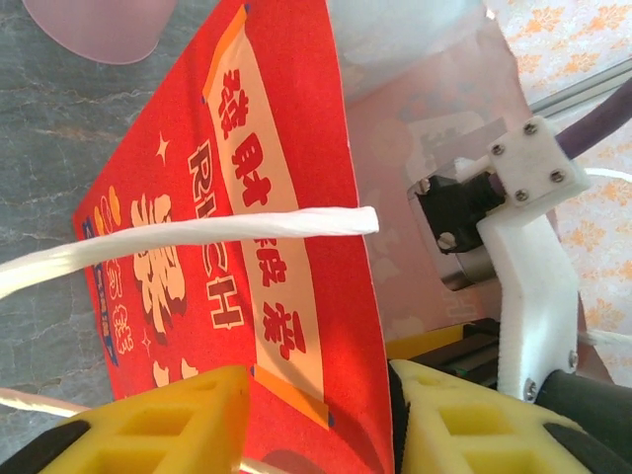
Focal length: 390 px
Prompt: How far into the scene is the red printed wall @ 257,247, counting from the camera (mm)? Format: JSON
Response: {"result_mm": 105}

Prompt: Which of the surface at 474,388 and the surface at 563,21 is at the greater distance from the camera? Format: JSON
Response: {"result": "surface at 563,21"}

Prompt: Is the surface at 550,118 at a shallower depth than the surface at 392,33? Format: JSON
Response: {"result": false}

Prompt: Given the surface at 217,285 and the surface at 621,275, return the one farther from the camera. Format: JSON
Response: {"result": "surface at 621,275"}

